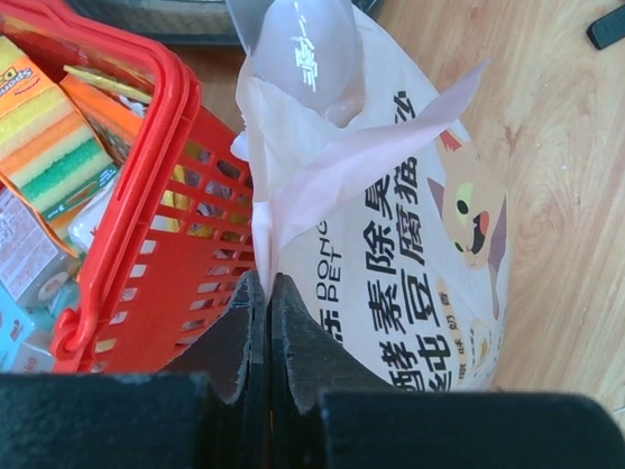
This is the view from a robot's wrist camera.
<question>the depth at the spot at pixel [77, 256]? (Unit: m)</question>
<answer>0.420 metres.</answer>
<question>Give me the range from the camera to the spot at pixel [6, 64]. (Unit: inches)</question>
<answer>14.1 inches.</answer>
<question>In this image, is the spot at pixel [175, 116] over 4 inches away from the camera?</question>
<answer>Yes.</answer>
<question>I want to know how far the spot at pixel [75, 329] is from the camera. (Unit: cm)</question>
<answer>22.6 centimetres.</answer>
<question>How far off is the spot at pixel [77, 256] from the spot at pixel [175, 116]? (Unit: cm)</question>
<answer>25.7 centimetres.</answer>
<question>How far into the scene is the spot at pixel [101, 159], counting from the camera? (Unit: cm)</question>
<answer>37.3 centimetres.</answer>
